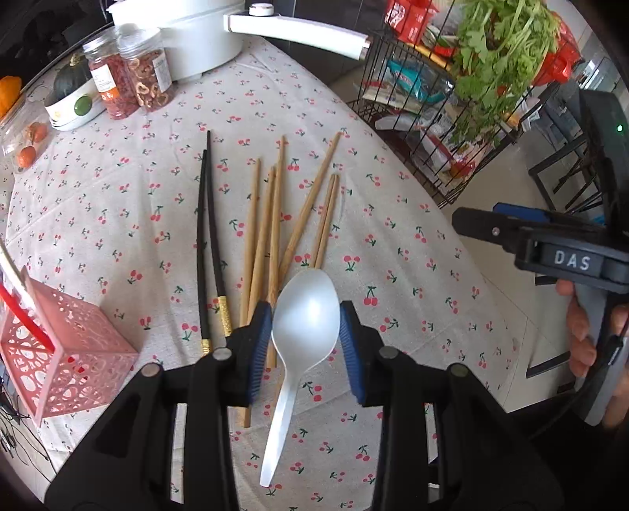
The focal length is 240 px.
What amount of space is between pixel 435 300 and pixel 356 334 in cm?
15.2

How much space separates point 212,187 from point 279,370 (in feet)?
0.588

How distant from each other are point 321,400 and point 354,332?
0.361ft

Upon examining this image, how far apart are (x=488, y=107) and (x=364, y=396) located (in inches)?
12.64

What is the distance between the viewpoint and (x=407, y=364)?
6.7 centimetres

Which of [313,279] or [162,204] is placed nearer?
[313,279]

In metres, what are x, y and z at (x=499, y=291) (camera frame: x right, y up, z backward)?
(0.673, -0.153, -0.617)

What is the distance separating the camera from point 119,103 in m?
0.223

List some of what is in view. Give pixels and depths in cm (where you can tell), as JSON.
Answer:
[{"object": "white spoon", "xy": [304, 314]}, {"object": "cherry-print cloth", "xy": [413, 275], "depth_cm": 20.8}, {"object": "white pot", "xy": [184, 35]}, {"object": "wooden chopsticks", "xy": [274, 219], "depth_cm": 21.1}, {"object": "wire rack", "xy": [416, 117]}, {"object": "pink perforated holder", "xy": [59, 346]}]

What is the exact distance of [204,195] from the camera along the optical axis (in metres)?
0.218

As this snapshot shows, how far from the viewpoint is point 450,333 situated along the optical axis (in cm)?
18.7

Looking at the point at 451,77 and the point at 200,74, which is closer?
the point at 451,77

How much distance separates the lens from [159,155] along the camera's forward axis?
23.1cm

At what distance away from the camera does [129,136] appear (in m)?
0.235

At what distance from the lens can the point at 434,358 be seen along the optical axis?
0.582ft

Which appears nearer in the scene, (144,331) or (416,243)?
(144,331)

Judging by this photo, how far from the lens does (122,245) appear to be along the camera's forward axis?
0.188 meters

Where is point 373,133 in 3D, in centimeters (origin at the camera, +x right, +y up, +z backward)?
(9.0, 14.7, -27.9)
